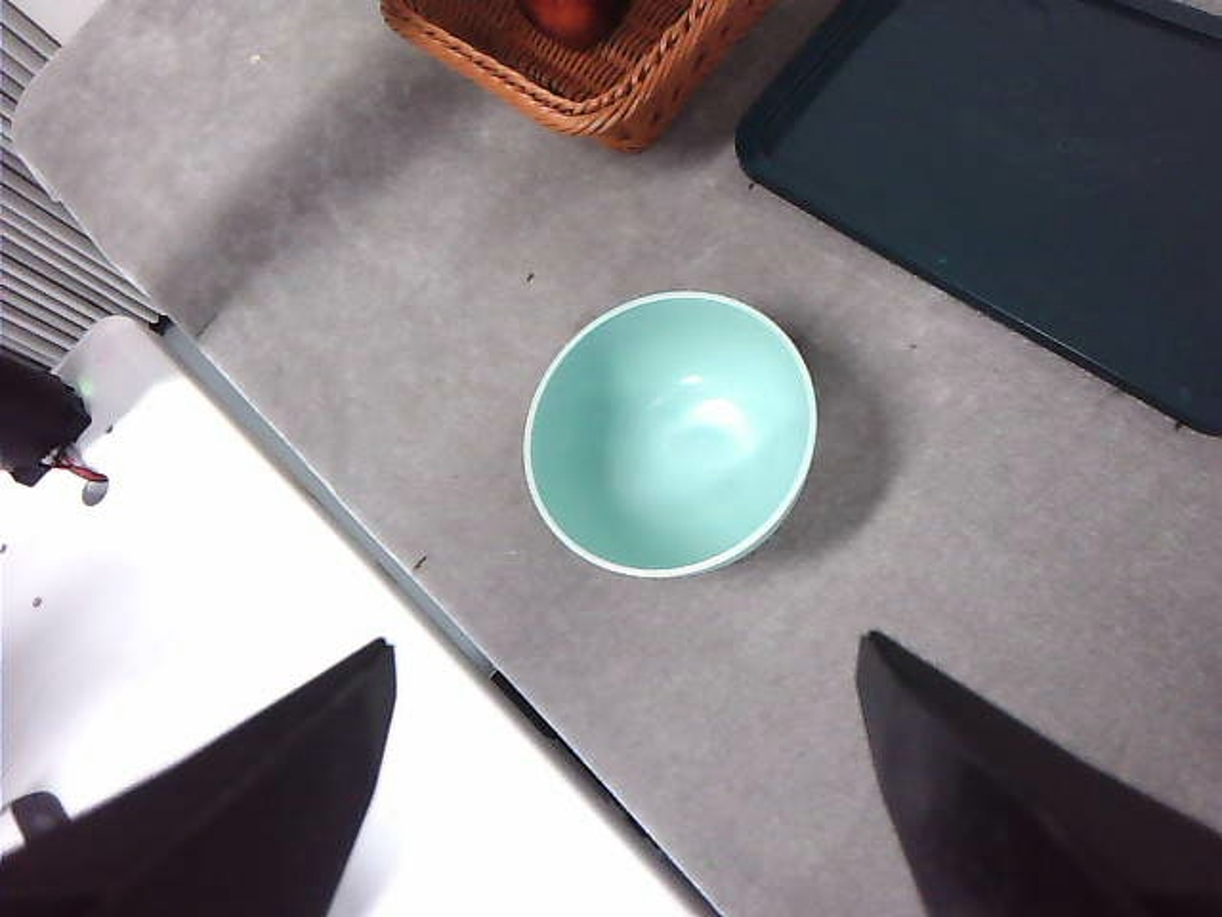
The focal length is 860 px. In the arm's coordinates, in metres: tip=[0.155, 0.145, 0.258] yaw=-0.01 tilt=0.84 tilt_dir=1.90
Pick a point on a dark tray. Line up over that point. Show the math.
Dark tray: at (1020, 148)
Spot straight below the gripper: (842, 770)
Offset right in the picture ~ 0.102 m
Offset up in the picture ~ 0.259 m
Picture right, in the arm's axes = (cos(yaw), sin(yaw)) = (cos(-0.01), sin(-0.01)) = (1.000, -0.010)
Picture up, in the arm's axes = (-sin(yaw), cos(yaw)) = (0.010, 1.000)
Move = offset right * picture right + offset up * picture up = 0.102 * (1.000, -0.010) + 0.259 * (0.010, 1.000) = (0.105, 0.258) m
Goal = tip + move = (0.155, 0.145) + (0.105, 0.258) = (0.260, 0.403) m
Length of the move = sqrt(0.105**2 + 0.258**2) = 0.279 m
Lined up to begin with (within 0.02 m)? 0.279 >= 0.02, so no
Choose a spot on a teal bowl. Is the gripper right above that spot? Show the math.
Teal bowl: at (669, 447)
Spot straight below the gripper: (842, 770)
Offset right in the picture ~ -0.063 m
Offset up in the picture ~ 0.137 m
Picture right, in the arm's axes = (cos(yaw), sin(yaw)) = (cos(-0.01), sin(-0.01)) = (1.000, -0.010)
Picture up, in the arm's axes = (-sin(yaw), cos(yaw)) = (0.010, 1.000)
Move = offset right * picture right + offset up * picture up = -0.063 * (1.000, -0.010) + 0.137 * (0.010, 1.000) = (-0.062, 0.138) m
Goal = tip + move = (0.155, 0.145) + (-0.062, 0.138) = (0.093, 0.283) m
Length of the move = sqrt((-0.062)**2 + 0.138**2) = 0.151 m
Lined up (within 0.02 m)? 0.151 >= 0.02, so no
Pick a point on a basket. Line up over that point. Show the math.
Basket: at (617, 94)
Spot straight below the gripper: (842, 770)
Offset right in the picture ~ -0.065 m
Offset up in the picture ~ 0.282 m
Picture right, in the arm's axes = (cos(yaw), sin(yaw)) = (cos(-0.01), sin(-0.01)) = (1.000, -0.010)
Picture up, in the arm's axes = (-sin(yaw), cos(yaw)) = (0.010, 1.000)
Move = offset right * picture right + offset up * picture up = -0.065 * (1.000, -0.010) + 0.282 * (0.010, 1.000) = (-0.062, 0.283) m
Goal = tip + move = (0.155, 0.145) + (-0.062, 0.283) = (0.093, 0.428) m
Length of the move = sqrt((-0.062)**2 + 0.283**2) = 0.290 m
Lined up to begin with (within 0.02 m)? 0.290 >= 0.02, so no
